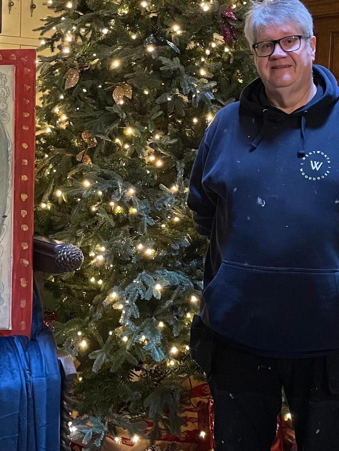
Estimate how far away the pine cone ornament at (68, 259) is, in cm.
173.2
